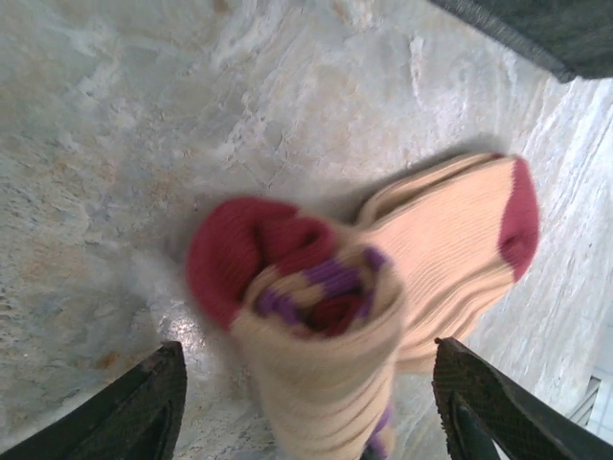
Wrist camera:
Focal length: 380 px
Input: Along the approach direction, how far is the red cuff seen at (x=249, y=249) past the fingertips? Reply in plain English.
Output: 21 mm ahead.
Input: How far to the left or right of where the gripper is pointing is the red cuff seen at (x=249, y=249)? Reply in plain English.
Output: From here, 17 mm to the left.
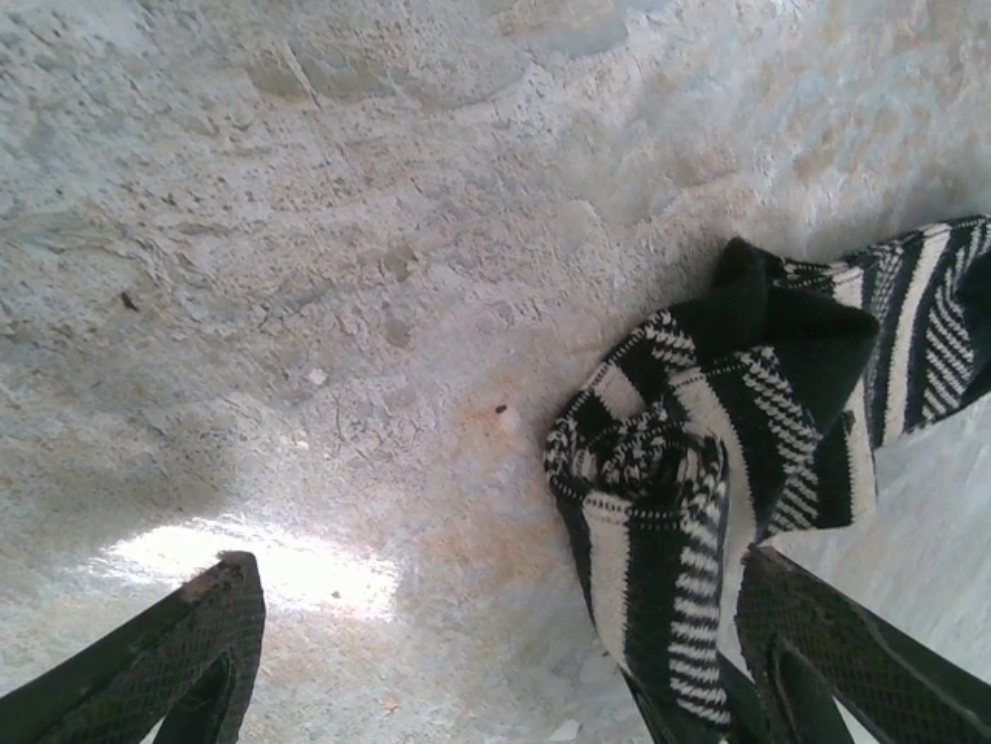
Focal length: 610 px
Input: Along the approach direction, how far is the black striped sock seen at (x=697, y=467) past the fingertips? Reply in plain English.
Output: 32 mm ahead.
Input: How far to the left or right of where the gripper is pointing is the black striped sock seen at (x=697, y=467)? Reply in plain English.
Output: From here, 40 mm to the right.
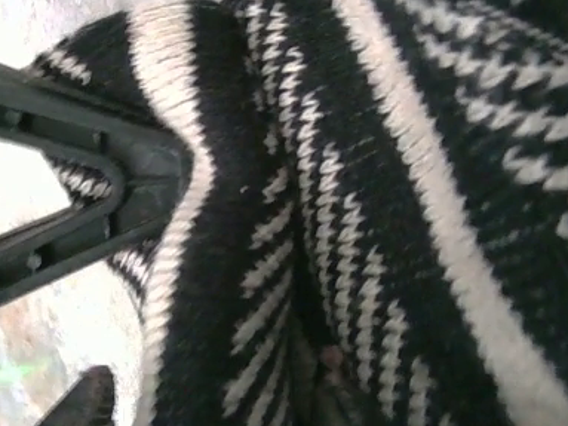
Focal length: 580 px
Input: How far to the left or right of where the gripper is pointing is the black sock seen at (x=389, y=125)? Reply in plain English.
Output: From here, 23 mm to the right.
